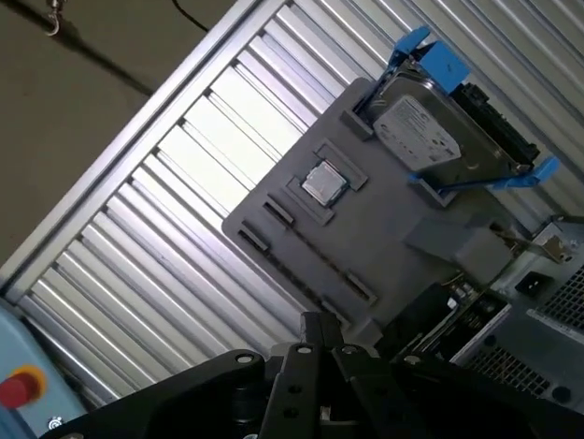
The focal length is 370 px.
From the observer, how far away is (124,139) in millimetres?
364

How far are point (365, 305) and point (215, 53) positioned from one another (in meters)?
0.291

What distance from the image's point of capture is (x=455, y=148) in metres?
0.253

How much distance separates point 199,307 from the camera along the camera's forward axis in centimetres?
38.1

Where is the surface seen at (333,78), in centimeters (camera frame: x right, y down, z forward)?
(4.1, -13.9, 36.5)

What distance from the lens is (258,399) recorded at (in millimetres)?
105

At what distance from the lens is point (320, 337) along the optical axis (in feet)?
0.440

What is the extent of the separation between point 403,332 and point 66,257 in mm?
338

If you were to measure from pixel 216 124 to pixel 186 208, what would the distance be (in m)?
0.089

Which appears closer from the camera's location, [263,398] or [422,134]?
[263,398]

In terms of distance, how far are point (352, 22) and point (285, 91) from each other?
94mm

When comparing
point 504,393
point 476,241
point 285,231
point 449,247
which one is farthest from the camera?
point 285,231

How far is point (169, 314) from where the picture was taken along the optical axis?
15.01 inches

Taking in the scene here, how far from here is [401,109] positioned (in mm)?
265

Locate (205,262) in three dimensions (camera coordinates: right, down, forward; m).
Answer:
(-0.089, 0.044, 0.378)

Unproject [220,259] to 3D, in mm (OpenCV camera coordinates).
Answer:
(-73, 41, 377)

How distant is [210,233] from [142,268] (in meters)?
0.080

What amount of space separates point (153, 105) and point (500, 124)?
0.303m

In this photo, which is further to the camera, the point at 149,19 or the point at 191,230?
the point at 149,19

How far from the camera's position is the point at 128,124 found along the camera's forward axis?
0.363 meters

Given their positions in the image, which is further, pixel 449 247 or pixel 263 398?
pixel 449 247

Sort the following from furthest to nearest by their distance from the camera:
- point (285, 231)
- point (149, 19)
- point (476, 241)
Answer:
point (149, 19)
point (285, 231)
point (476, 241)

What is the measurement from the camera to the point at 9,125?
110.2 centimetres
